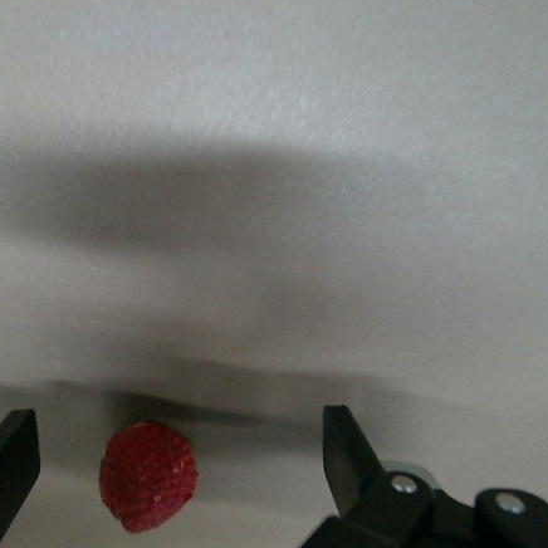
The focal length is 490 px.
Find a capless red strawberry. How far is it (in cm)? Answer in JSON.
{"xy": [147, 475], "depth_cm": 14.9}
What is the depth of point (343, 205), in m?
0.148
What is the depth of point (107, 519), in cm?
17.4
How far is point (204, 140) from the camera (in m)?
0.146
